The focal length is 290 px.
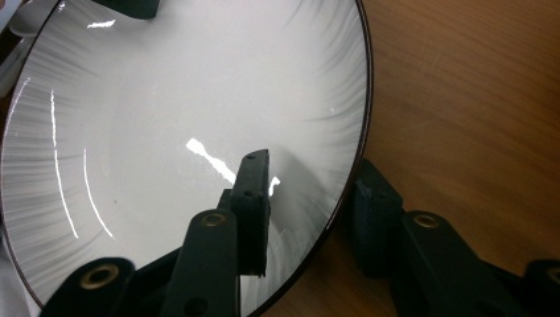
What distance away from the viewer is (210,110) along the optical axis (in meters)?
0.12

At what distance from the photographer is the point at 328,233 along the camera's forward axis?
0.09m

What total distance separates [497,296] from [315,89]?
0.07 meters

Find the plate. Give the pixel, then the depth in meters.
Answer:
(165,132), 0.134 meters

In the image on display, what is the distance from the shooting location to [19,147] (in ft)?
0.52

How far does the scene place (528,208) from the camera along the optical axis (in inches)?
3.52

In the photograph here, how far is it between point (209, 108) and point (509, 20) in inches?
4.60

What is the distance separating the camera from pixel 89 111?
166 millimetres

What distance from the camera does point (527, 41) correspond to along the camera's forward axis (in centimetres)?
9.8

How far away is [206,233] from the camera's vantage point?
0.06 metres

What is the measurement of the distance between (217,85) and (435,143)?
0.09 m

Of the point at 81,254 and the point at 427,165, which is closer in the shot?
the point at 427,165

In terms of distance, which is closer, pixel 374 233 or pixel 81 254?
pixel 374 233

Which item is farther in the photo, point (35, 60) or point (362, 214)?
point (35, 60)

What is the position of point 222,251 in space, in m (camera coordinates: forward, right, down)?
(0.058, -0.012, 0.019)

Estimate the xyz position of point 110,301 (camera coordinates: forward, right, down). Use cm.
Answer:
(5.1, -3.0, 2.6)

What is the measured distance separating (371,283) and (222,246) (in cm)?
6.6

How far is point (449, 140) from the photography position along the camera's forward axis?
0.10 meters
